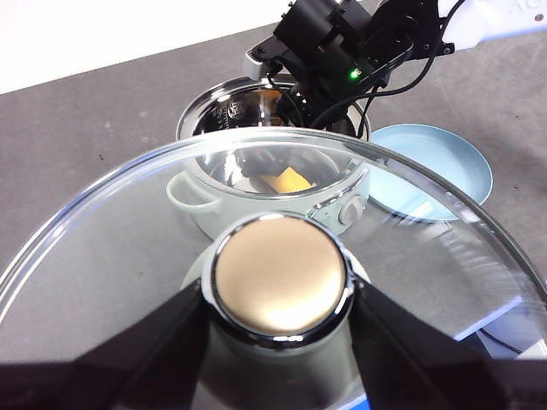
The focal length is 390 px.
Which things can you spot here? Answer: A glass lid, a pot, a yellow item, a blue plate and a robot arm
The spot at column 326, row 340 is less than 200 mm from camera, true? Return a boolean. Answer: True
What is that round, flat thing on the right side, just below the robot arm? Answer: A light blue plate
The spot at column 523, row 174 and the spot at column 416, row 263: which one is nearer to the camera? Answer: The spot at column 416, row 263
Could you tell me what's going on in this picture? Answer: A black robot arm is reaching into a pot with a yellow item inside on a dark grey surface, seen past a glass lid held up close to the camera.
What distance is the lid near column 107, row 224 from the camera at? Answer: 465 mm
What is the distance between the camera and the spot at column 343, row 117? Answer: 470 mm
